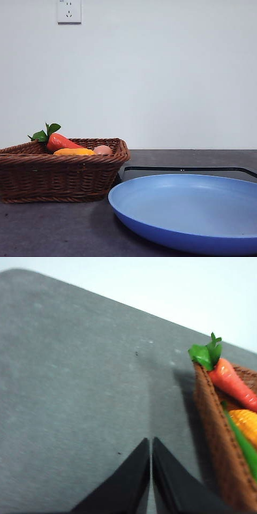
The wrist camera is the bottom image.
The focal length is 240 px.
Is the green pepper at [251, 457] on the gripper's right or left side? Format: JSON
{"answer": "right"}

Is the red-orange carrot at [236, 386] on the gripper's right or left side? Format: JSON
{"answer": "right"}

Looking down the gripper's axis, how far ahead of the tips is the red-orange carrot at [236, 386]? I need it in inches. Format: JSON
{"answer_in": 10.3}

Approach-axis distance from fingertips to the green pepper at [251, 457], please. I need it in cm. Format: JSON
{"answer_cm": 12.5}

